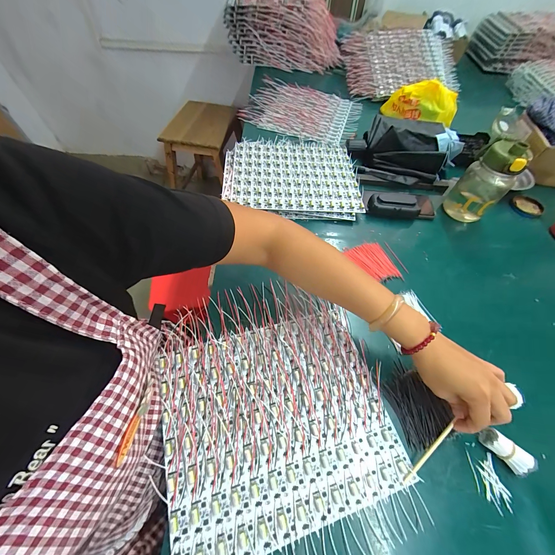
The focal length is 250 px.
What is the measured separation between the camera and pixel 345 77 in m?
0.85

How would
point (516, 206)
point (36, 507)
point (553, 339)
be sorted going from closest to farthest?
point (36, 507) < point (553, 339) < point (516, 206)

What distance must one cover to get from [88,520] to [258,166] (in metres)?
0.61

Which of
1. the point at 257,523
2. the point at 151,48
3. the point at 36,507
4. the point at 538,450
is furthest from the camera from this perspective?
the point at 151,48

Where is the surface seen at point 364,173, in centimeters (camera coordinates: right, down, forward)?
(21.7, -26.1, 62.0)

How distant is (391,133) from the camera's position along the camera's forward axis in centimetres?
59.0

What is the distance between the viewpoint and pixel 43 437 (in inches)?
6.68

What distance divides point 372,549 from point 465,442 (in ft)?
0.58

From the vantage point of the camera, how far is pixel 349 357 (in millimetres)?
382

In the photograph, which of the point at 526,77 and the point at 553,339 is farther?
the point at 526,77

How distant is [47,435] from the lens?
0.560 ft

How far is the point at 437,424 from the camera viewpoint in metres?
0.33

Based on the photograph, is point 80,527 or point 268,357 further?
point 268,357

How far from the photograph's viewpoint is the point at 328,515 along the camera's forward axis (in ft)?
0.93

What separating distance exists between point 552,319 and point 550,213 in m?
0.30

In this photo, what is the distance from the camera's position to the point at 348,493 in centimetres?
29.6

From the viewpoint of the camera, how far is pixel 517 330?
420 mm

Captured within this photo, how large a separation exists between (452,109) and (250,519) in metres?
0.97

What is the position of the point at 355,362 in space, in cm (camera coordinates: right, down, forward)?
(11.9, 13.0, 37.8)

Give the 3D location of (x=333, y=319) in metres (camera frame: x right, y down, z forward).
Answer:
(0.093, 0.069, 0.413)

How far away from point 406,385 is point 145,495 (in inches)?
15.06

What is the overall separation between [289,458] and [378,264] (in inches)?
13.57
